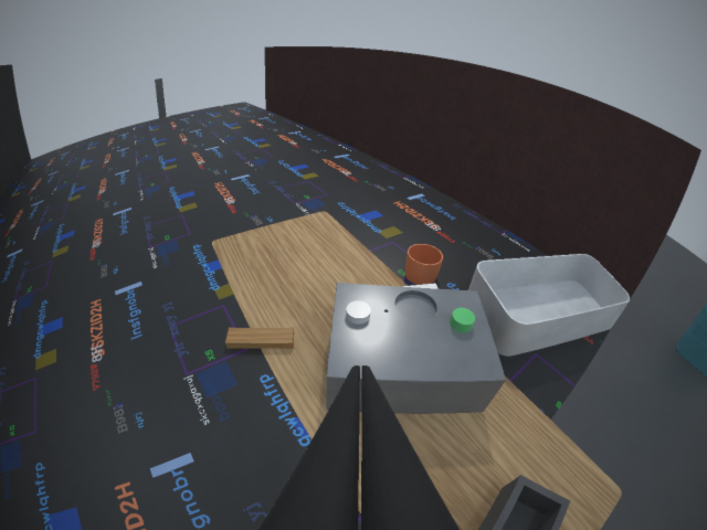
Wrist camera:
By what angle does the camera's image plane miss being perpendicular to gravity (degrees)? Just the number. 53
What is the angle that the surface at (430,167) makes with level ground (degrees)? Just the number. 90
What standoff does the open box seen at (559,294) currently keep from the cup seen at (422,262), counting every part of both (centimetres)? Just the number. 5
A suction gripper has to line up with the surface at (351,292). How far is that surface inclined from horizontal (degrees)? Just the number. 0
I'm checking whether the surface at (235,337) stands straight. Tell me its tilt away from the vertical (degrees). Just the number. 88
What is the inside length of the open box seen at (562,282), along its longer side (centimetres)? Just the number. 24
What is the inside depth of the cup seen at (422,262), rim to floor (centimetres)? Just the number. 4
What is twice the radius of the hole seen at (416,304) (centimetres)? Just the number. 5
